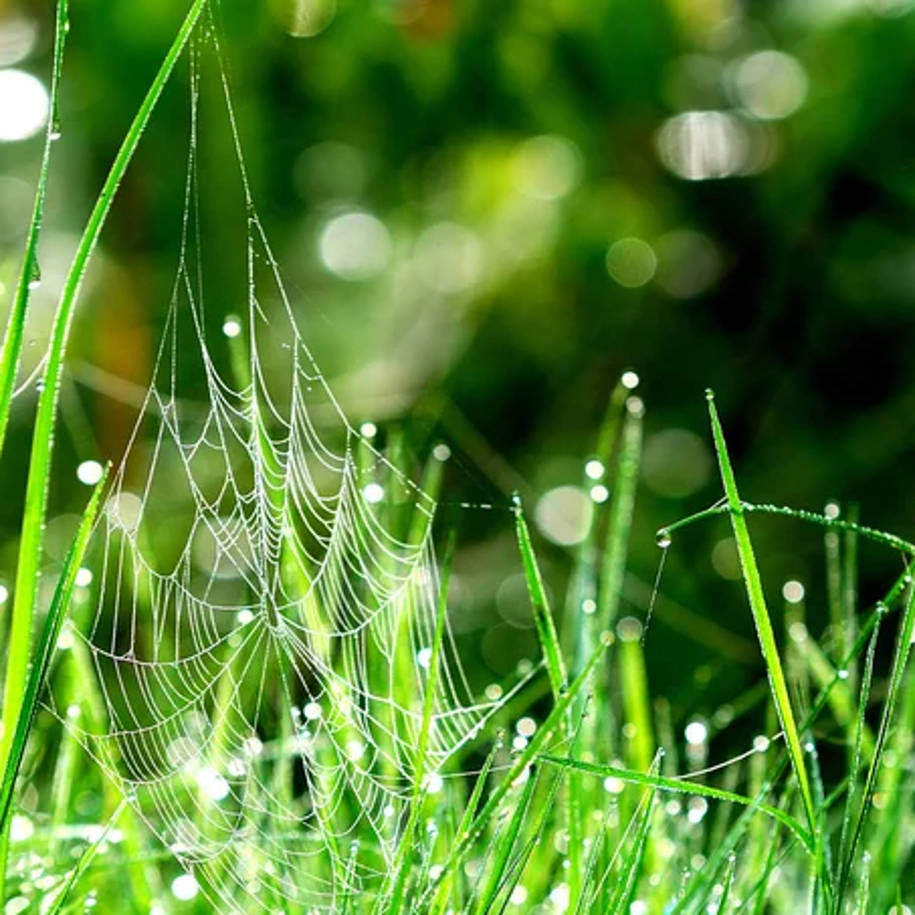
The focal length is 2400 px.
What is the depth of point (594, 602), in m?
0.525
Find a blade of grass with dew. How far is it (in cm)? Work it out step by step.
Pixel: (764, 627)
Opposite edges: (707, 392), (821, 873)
Span in the image = √((821 - 707)² + (873 - 392)²) = 494 px
True span ≈ 8.5 cm
Depth = focal length × true span / span in the image = 2400 × 8.5 / 494 = 41.3 cm
